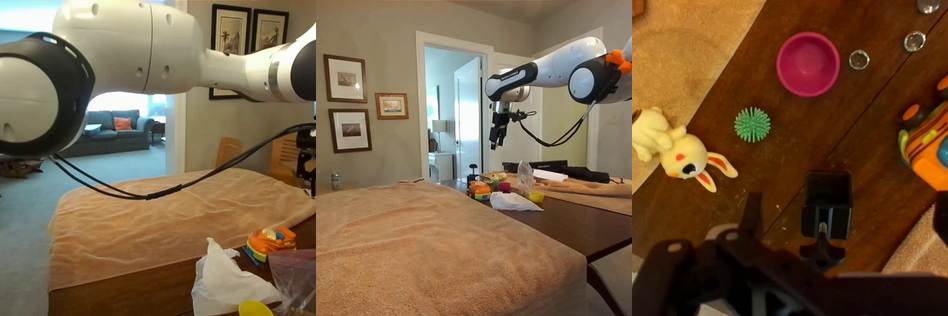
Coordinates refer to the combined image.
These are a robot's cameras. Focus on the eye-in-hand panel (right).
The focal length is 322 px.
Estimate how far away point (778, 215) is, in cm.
45.2
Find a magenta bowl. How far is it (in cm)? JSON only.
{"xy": [808, 64], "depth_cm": 33.1}
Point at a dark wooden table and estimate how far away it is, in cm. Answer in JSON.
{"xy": [798, 139], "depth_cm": 38.6}
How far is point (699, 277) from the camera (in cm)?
11.1
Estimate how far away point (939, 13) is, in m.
0.30
